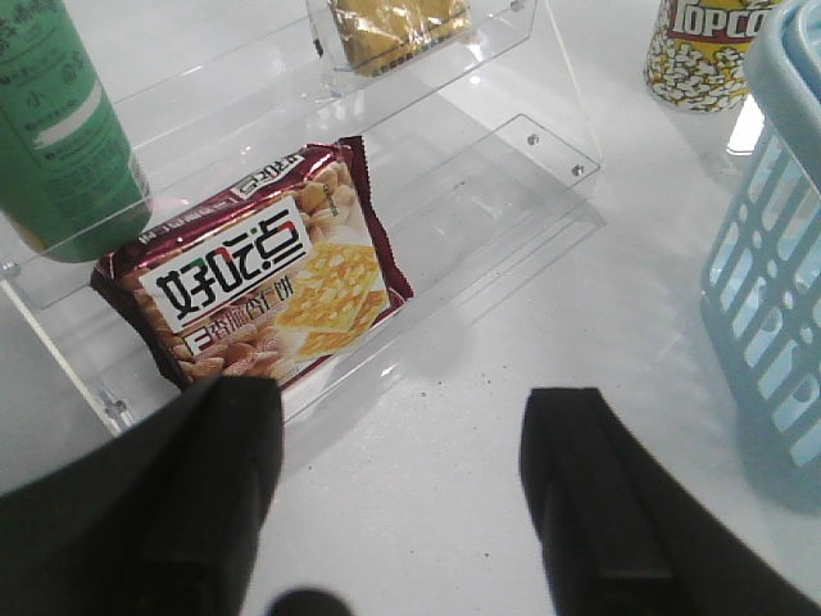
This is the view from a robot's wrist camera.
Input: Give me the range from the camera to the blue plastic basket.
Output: About 332 mm.
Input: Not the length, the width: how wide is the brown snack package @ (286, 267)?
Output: The brown snack package @ (286, 267): about 136 mm.
